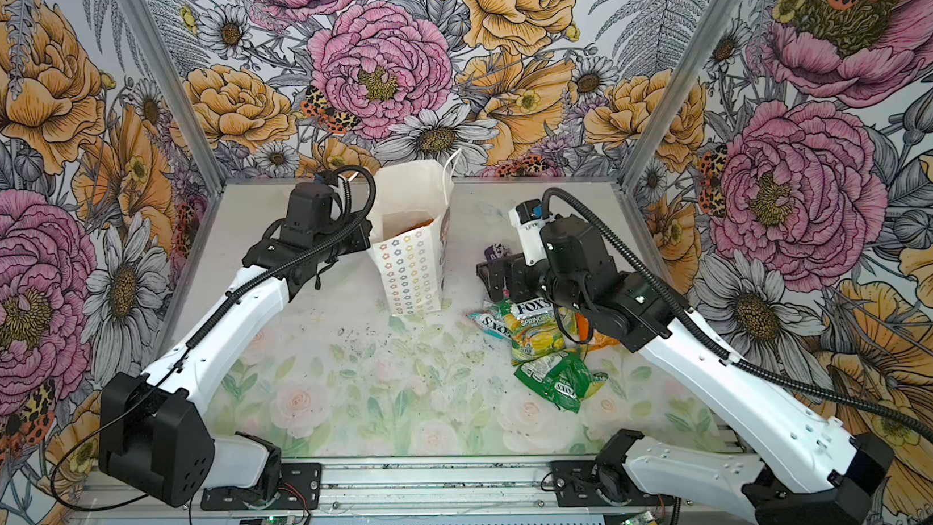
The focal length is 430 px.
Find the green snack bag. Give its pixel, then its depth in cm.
(564, 379), 83.4 cm
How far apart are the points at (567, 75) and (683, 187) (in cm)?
38.9
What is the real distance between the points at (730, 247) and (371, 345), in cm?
77.9
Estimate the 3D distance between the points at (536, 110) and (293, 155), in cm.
66.6
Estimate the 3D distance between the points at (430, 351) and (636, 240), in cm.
64.0
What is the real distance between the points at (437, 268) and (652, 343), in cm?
45.2
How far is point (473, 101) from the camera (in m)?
1.08
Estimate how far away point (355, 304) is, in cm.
99.3
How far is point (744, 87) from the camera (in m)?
0.85
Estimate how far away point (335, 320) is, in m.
0.96
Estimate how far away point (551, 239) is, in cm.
53.2
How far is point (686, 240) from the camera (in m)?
1.04
